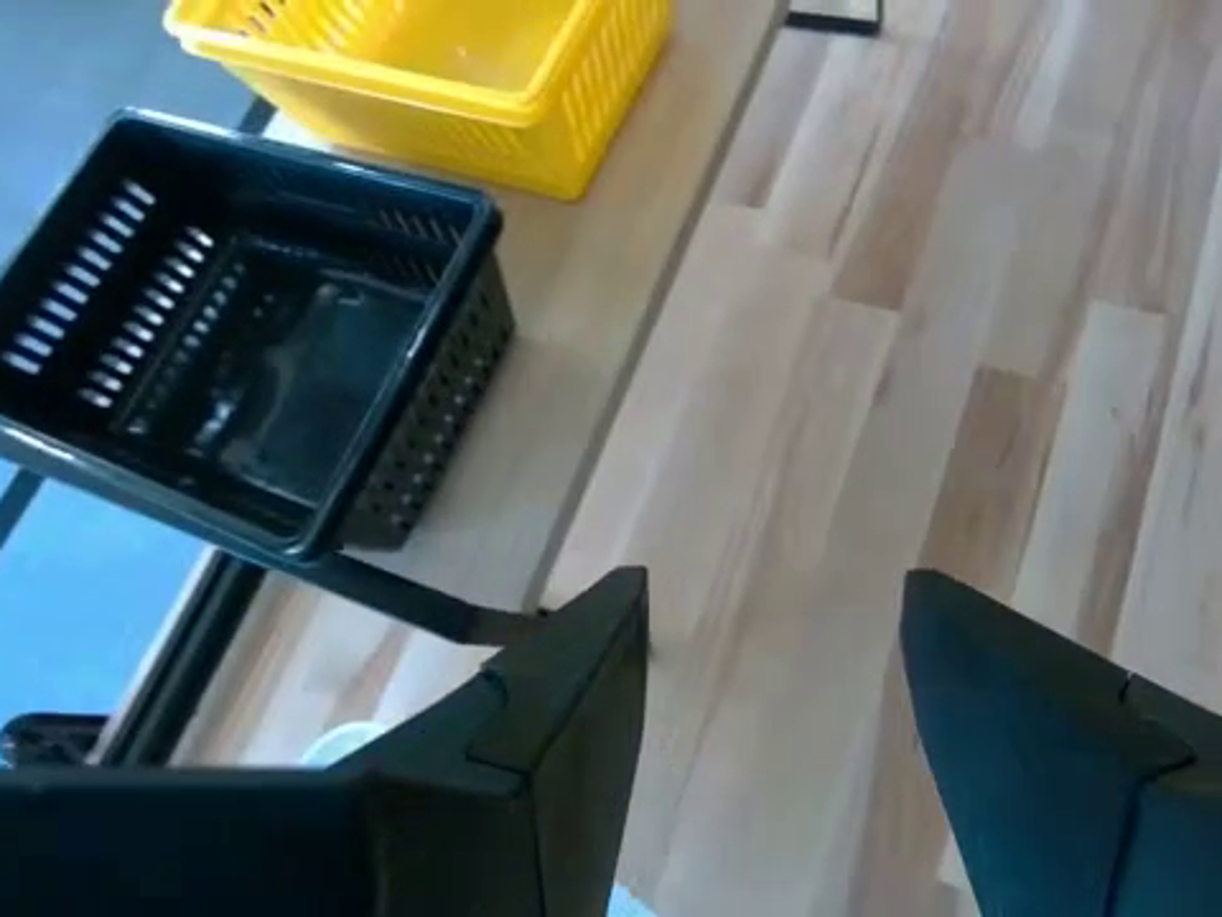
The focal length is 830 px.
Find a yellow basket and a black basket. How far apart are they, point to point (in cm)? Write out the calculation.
Yellow basket: at (380, 87), depth ≈ 27.3 cm
Black basket: at (232, 340), depth ≈ 31.8 cm
Difference across the image ≈ 10.8 cm
Depth difference = 31.8 − 27.3 = 4.5 cm
Distance = √(difference across the image² + depth difference²) = √(10.8² + 4.5²) = 11.7 cm
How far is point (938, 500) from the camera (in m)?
0.393
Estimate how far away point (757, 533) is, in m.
0.404
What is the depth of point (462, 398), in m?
0.263
